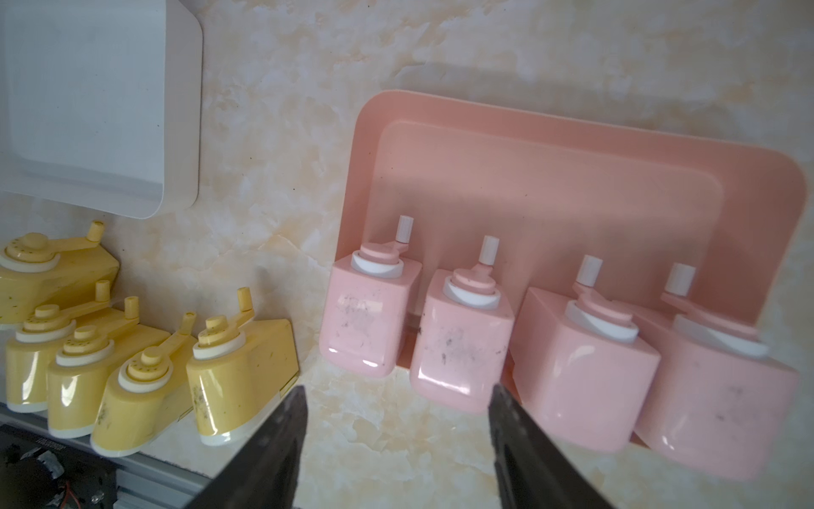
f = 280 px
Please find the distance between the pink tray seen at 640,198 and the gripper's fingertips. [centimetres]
22 cm
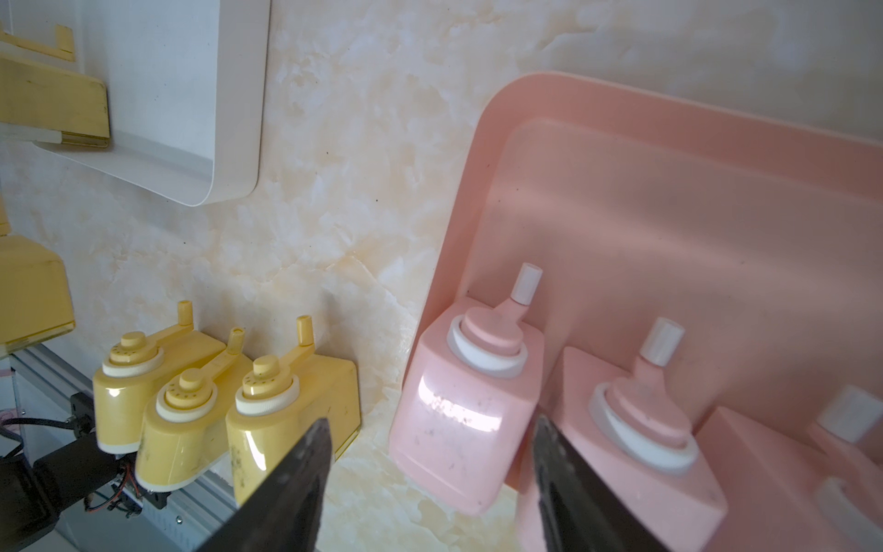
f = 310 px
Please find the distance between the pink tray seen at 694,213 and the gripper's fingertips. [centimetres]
16 cm
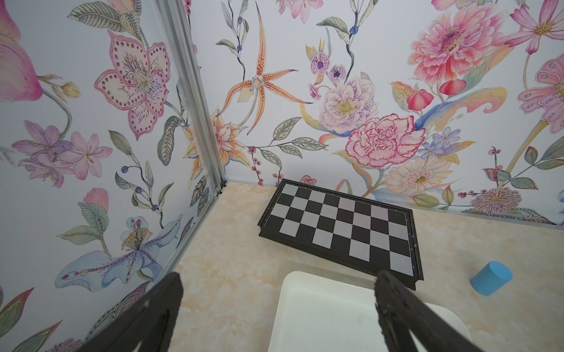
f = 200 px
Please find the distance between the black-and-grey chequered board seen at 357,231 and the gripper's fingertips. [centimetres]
36 cm
